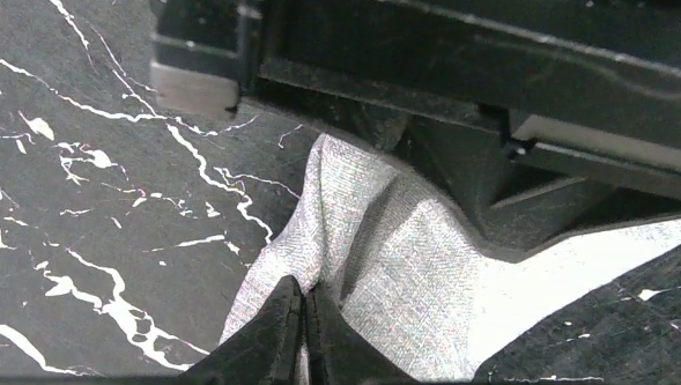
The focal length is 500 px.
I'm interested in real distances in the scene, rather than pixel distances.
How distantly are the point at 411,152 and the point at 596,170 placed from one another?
0.040 meters

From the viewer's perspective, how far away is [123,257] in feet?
0.594

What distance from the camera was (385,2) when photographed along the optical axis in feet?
0.165

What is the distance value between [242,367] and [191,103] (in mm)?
45

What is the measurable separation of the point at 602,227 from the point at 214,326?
138 millimetres

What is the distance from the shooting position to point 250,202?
173 millimetres

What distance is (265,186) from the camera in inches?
6.71

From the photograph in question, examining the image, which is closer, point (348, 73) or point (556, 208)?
point (348, 73)

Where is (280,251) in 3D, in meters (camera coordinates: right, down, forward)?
(-0.019, 0.018, 0.151)

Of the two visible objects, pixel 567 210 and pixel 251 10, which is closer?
pixel 251 10

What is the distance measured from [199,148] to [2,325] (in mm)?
118

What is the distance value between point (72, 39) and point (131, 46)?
0.019m

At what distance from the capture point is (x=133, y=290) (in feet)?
0.609

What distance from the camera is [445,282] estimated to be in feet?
0.567

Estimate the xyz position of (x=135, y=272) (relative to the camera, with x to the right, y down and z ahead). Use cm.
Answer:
(-7.8, 3.0, 18.3)

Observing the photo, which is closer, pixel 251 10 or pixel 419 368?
pixel 251 10

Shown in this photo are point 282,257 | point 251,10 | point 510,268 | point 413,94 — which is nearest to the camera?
point 251,10

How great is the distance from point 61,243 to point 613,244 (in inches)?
7.66

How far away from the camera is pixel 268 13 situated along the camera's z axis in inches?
2.08

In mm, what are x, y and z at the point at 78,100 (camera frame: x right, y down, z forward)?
(-87, -31, 162)

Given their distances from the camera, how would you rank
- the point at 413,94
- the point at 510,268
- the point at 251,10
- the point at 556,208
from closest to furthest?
the point at 251,10
the point at 413,94
the point at 556,208
the point at 510,268

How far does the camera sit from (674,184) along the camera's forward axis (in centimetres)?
7.4

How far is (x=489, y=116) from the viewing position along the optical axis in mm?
75
